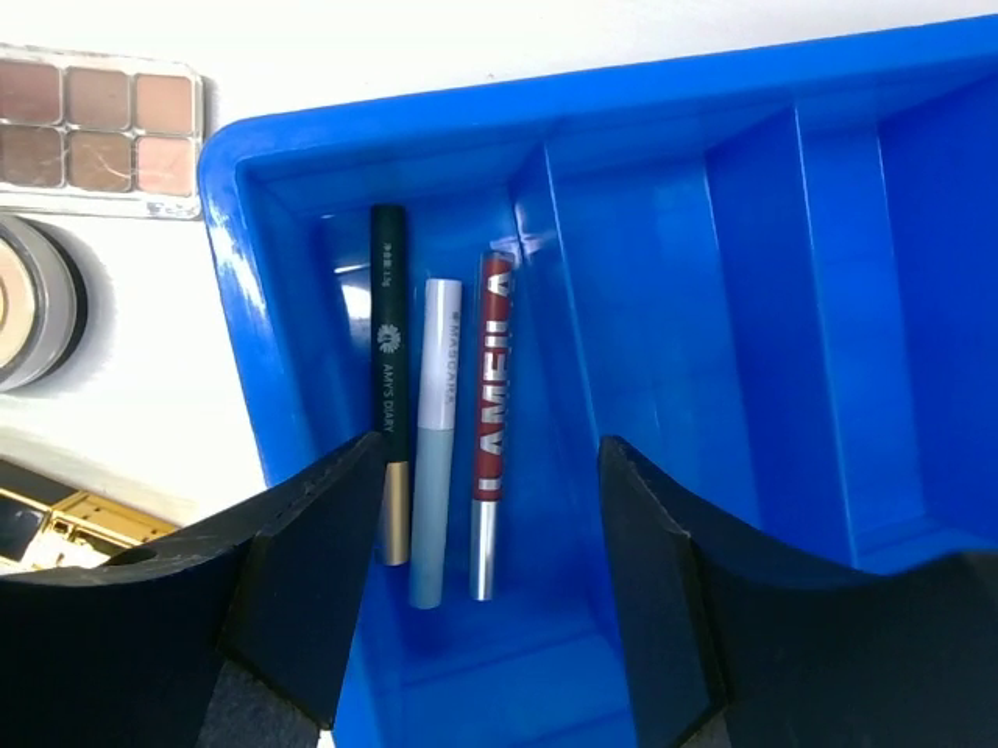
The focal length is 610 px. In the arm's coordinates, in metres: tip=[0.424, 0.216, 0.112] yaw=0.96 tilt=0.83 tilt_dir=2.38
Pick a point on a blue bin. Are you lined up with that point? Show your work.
Blue bin: at (753, 232)
Spot straight below the gripper: (462, 408)
Error right in the picture: about 0.107 m
Error up in the picture: about 0.067 m
Picture right, in the arm's axes = (cos(yaw), sin(yaw)) = (cos(0.96), sin(0.96)) = (0.574, 0.819)
Picture up, in the arm's axes = (-sin(yaw), cos(yaw)) = (-0.819, 0.574)
Move = error right * picture right + error up * picture up = 0.107 * (0.574, 0.819) + 0.067 * (-0.819, 0.574) = (0.007, 0.126) m
Target = tip + move = (0.424, 0.216) + (0.007, 0.126) = (0.431, 0.342) m
Length of the move = sqrt(0.007^2 + 0.126^2) = 0.126 m
Lined up (within 0.02 m)? 0.126 >= 0.02, so no
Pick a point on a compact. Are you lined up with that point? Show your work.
Compact: at (42, 292)
Spot straight below the gripper: (462, 408)
Error right in the picture: about -0.136 m
Error up in the picture: about 0.042 m
Picture right, in the arm's axes = (cos(yaw), sin(yaw)) = (cos(0.96), sin(0.96)) = (0.574, 0.819)
Picture up, in the arm's axes = (-sin(yaw), cos(yaw)) = (-0.819, 0.574)
Move = error right * picture right + error up * picture up = -0.136 * (0.574, 0.819) + 0.042 * (-0.819, 0.574) = (-0.112, -0.087) m
Target = tip + move = (0.424, 0.216) + (-0.112, -0.087) = (0.312, 0.129) m
Length of the move = sqrt((-0.112)^2 + (-0.087)^2) = 0.142 m
Lined up (within 0.02 m)? 0.142 >= 0.02, so no
